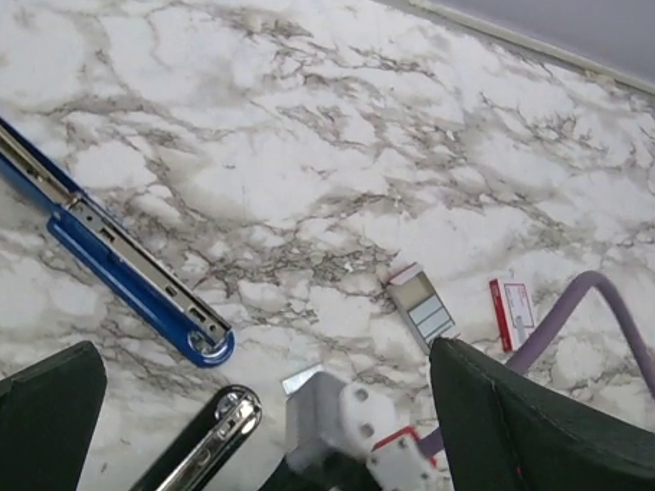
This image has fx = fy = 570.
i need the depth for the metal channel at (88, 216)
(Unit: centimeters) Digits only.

36.1

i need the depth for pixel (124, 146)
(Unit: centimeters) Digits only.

41.9

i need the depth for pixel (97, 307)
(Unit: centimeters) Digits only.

36.8

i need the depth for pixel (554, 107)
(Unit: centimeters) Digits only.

69.5

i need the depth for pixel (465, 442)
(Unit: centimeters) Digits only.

12.2

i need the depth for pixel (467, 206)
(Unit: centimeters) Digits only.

56.6

